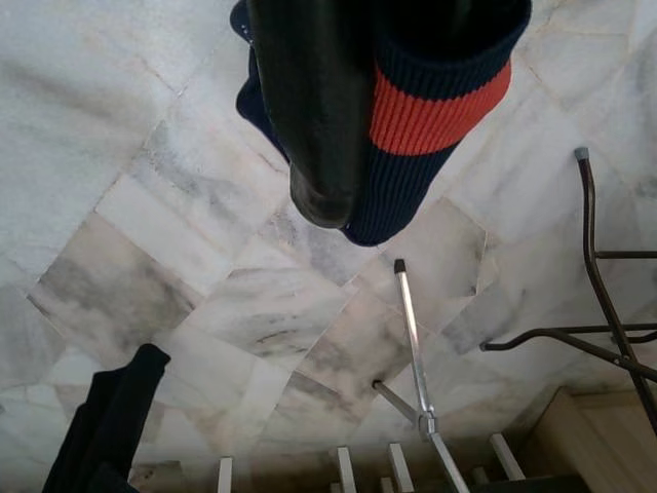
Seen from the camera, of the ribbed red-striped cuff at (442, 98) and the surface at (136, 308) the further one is the surface at (136, 308).
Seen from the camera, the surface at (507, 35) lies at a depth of 5.3 cm.
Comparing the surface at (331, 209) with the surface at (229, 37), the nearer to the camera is the surface at (331, 209).
